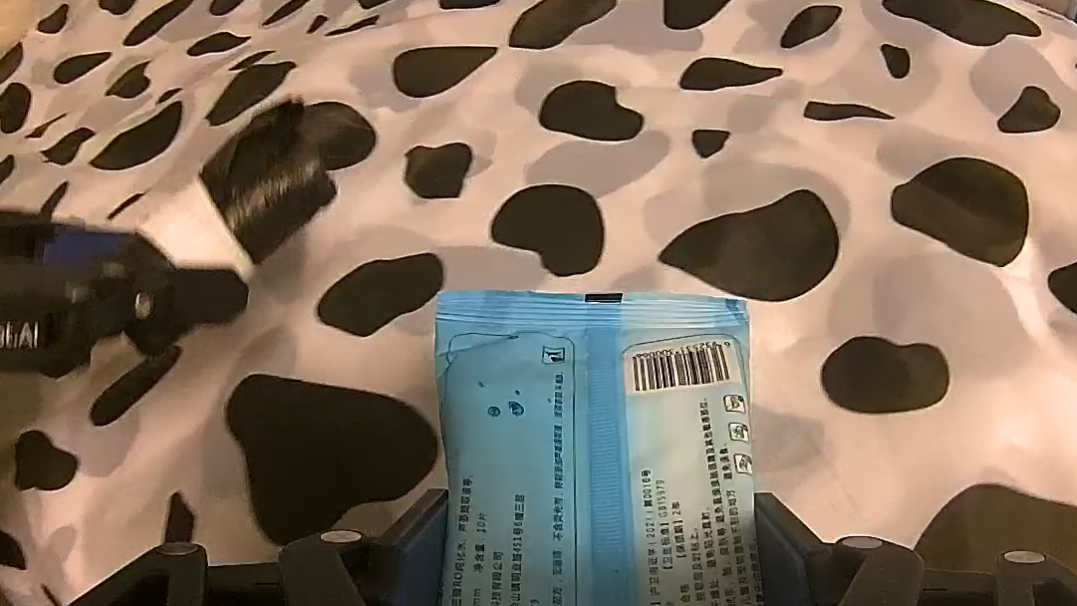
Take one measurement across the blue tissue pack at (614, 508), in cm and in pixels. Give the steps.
Actual size ≈ 5.6 cm
Edges: (448, 507), (752, 510)
Size in pixels = √((752 - 448)² + (510 - 507)²) = 304 px
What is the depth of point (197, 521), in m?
0.266
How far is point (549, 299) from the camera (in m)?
0.167
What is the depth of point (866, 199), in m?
0.339
